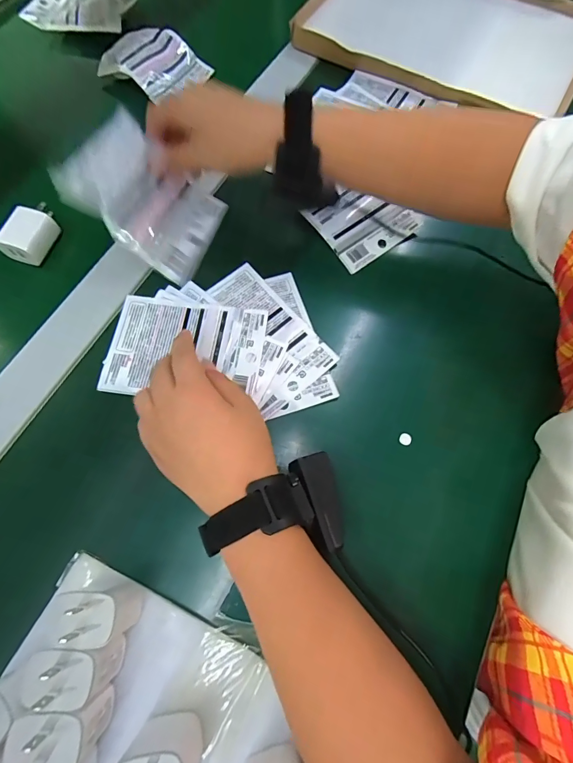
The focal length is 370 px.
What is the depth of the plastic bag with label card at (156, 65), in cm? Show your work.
Edges: (97, 69), (214, 69)
Physical span: about 15.0 cm
Span in the image = 214 - 97 = 117 px
Depth = focal length * physical span / span in the image = 370 * 15.0 / 117 = 47.4 cm
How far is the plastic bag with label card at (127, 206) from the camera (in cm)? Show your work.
Edges: (82, 143), (203, 259)
Physical span: about 15.4 cm
Span in the image = sqrt((203 - 82)^2 + (259 - 143)^2) = 168 px
Depth = focal length * physical span / span in the image = 370 * 15.4 / 168 = 33.9 cm
